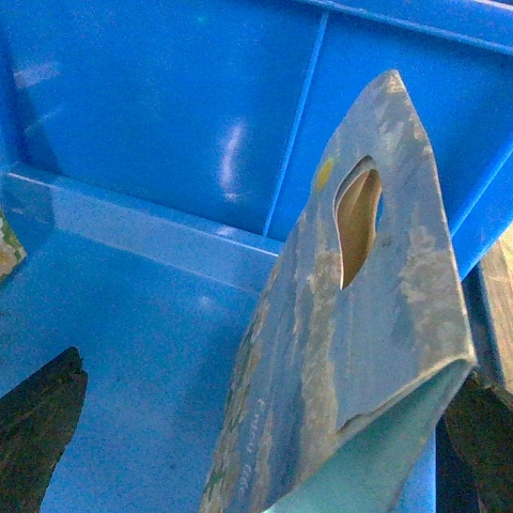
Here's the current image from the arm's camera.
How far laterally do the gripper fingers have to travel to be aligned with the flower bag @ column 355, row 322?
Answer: right by 1.8cm
